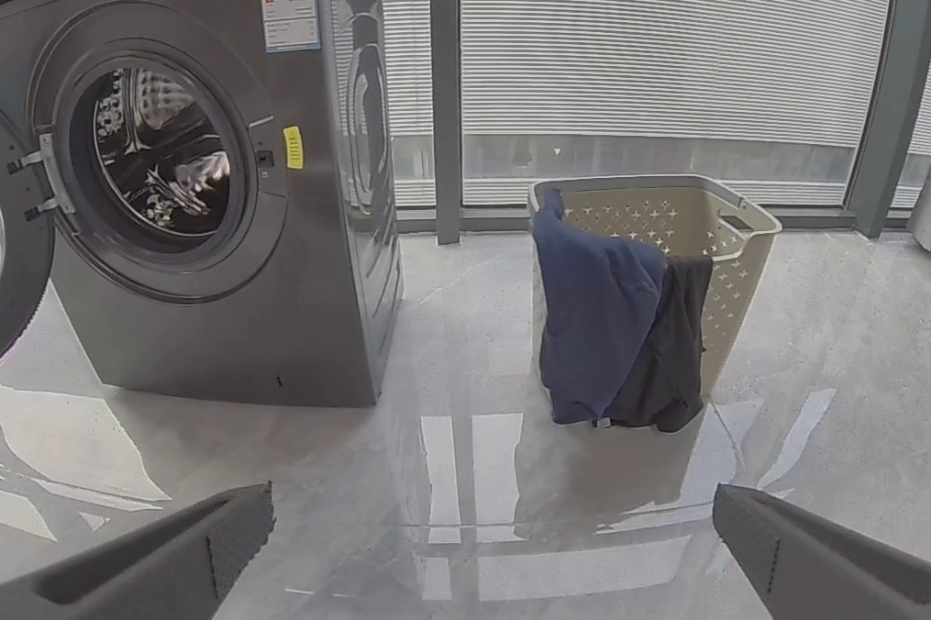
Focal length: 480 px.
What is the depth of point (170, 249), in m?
0.67
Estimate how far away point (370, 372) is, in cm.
76.4
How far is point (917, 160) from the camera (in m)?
1.42
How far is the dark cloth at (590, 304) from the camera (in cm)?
61.6
